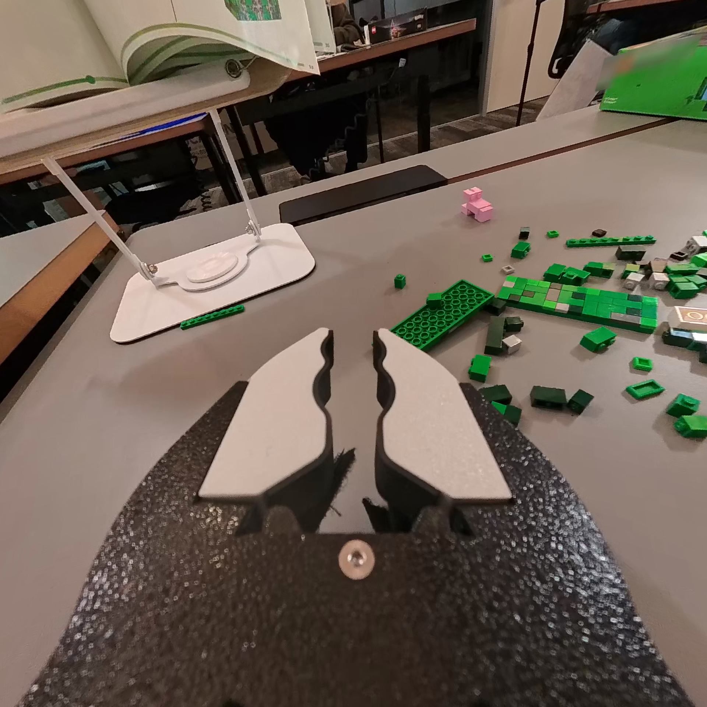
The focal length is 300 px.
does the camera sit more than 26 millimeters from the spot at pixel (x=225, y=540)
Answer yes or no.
yes
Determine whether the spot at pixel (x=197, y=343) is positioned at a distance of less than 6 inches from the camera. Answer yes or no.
no
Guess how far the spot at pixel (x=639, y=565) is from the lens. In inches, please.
4.8 inches
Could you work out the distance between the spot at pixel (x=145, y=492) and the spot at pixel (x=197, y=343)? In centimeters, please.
24.0 centimeters
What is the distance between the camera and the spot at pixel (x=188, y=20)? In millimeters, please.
188 millimeters
